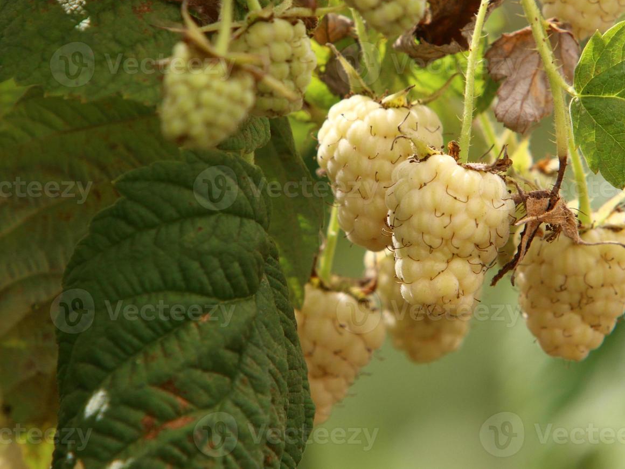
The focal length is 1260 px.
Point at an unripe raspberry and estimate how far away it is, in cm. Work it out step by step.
Location: (445, 230)
Edges: (442, 311), (448, 156)
Span in pixels = √((448 - 442)² + (311 - 156)²) = 155 px
True span ≈ 2.2 cm
Depth = focal length · true span / span in pixels = 1260 · 2.2 / 155 = 17.9 cm
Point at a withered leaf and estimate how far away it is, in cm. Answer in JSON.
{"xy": [454, 12], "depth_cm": 19.8}
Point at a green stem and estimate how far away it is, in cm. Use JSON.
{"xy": [473, 62], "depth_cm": 18.1}
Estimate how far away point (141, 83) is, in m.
0.164
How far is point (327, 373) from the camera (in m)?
0.223
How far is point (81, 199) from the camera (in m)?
0.202
